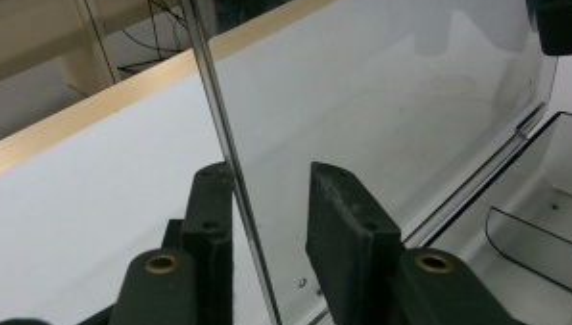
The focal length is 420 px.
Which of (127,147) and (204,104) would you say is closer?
(127,147)

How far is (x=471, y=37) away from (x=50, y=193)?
0.865 feet

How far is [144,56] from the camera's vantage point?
1.958 meters

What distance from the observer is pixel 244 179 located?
0.320 feet

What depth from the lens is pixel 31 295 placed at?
206 millimetres

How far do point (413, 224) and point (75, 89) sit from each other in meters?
2.261

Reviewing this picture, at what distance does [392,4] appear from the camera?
0.392 feet

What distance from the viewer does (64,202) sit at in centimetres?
26.3

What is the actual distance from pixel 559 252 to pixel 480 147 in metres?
0.053

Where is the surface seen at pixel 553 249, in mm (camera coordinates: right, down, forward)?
(111, 36, 186)

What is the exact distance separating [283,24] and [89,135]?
0.283m

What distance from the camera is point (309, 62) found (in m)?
0.103

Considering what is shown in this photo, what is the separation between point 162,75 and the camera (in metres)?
0.455

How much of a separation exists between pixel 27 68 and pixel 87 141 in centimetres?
139.6

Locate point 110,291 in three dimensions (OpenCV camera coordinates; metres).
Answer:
(-0.091, 0.067, 0.205)

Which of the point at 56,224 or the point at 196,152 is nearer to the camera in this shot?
the point at 56,224

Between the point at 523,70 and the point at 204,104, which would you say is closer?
the point at 523,70

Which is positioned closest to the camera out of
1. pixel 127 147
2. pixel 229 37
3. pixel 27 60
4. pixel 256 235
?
pixel 229 37

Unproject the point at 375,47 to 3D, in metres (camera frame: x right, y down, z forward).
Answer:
(0.024, -0.032, 0.119)

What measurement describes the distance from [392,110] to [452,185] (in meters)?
0.062

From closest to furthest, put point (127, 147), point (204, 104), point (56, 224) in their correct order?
point (56, 224)
point (127, 147)
point (204, 104)

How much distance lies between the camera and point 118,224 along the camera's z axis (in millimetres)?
243

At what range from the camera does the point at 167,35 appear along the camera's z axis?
6.153 ft
